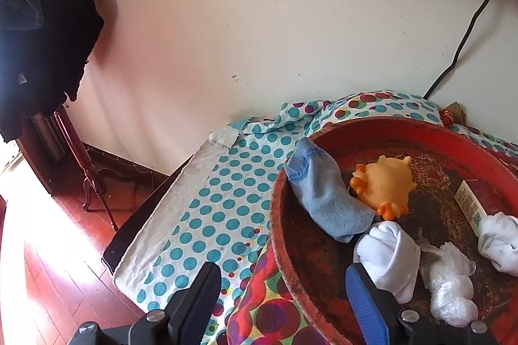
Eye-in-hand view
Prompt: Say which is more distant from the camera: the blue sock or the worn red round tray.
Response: worn red round tray

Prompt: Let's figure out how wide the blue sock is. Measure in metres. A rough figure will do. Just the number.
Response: 0.04

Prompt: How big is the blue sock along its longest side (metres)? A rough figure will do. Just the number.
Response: 0.08

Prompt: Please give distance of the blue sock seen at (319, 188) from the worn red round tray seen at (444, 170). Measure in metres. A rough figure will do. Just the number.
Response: 0.21

